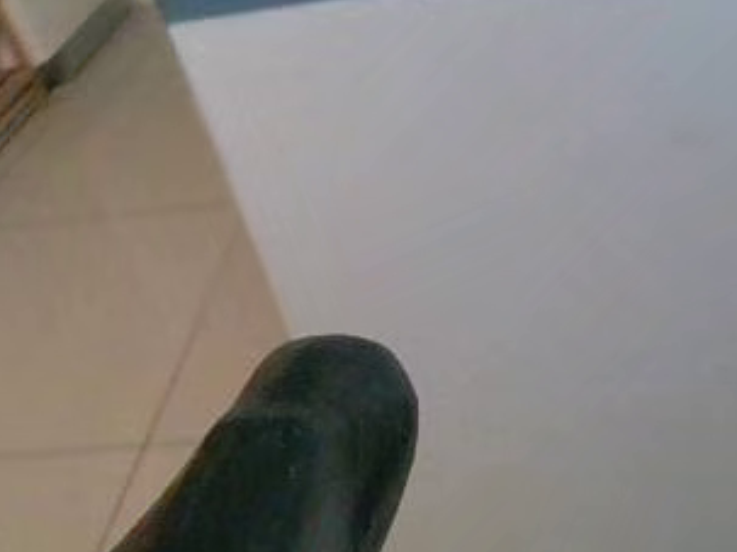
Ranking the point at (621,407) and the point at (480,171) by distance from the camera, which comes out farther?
the point at (621,407)
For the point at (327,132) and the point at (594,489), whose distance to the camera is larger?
the point at (594,489)
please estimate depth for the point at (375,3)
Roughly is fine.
358 mm
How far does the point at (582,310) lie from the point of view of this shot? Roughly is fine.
439 mm
